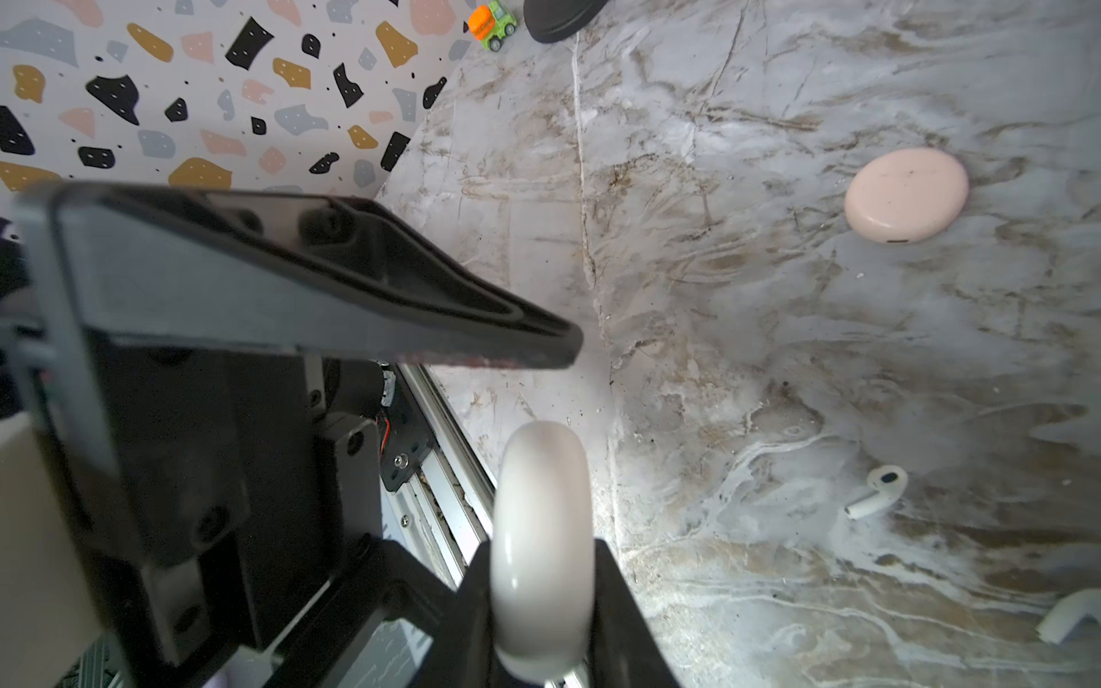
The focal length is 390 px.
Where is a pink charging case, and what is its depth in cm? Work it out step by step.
Position in the image: (905, 194)
Edge pixels: (903, 149), (910, 242)
Size in the image = sqrt((910 - 903)**2 + (242 - 149)**2) = 93 px
Real size ~ 4.8 cm
Depth = focal length * real size / size in the image = 390 * 4.8 / 93 = 20.1 cm
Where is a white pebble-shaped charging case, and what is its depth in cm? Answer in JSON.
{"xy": [542, 536], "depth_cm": 7.2}
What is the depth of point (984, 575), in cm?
17.2
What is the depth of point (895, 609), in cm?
18.4
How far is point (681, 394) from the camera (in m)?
0.259
